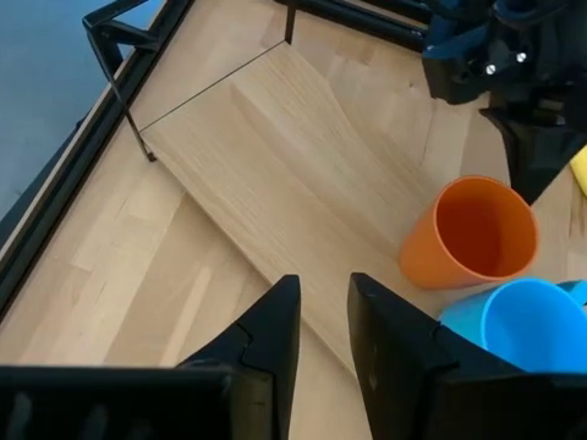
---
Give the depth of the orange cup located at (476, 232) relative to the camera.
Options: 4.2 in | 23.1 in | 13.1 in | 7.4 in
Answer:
13.1 in
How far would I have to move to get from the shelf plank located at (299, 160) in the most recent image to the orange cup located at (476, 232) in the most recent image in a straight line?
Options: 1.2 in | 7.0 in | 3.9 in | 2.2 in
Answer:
7.0 in
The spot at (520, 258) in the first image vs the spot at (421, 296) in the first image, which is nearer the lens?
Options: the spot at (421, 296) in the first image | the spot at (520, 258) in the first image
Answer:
the spot at (520, 258) in the first image
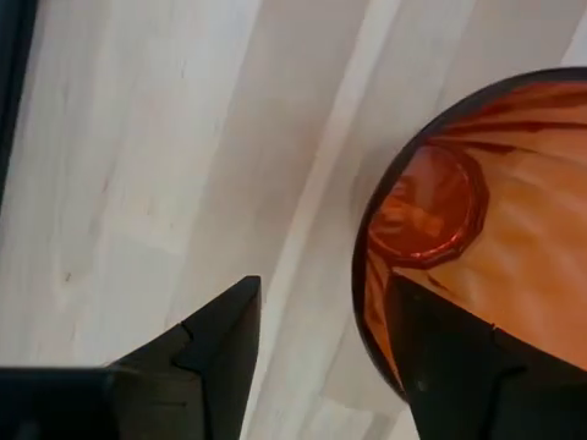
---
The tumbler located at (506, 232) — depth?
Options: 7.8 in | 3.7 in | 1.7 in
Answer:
7.8 in
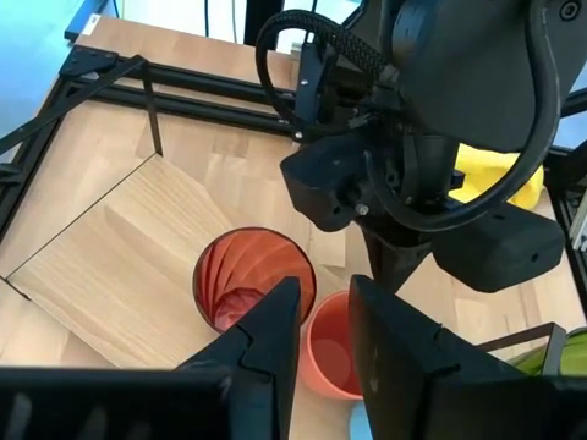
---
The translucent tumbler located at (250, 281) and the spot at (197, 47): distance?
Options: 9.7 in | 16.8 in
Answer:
16.8 in
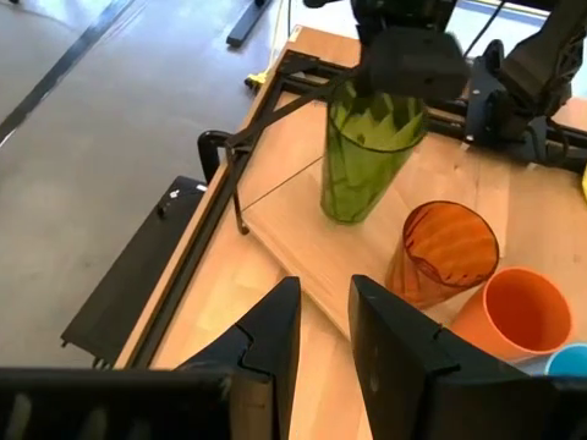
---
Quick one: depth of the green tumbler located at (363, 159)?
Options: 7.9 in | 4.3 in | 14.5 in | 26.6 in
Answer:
14.5 in
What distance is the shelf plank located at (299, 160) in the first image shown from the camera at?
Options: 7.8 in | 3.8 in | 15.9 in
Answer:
15.9 in
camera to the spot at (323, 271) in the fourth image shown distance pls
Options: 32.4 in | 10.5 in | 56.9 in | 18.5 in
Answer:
18.5 in
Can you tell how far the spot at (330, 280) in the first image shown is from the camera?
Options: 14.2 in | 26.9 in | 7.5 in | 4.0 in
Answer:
14.2 in
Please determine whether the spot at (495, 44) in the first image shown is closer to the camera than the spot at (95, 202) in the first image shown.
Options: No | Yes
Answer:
Yes
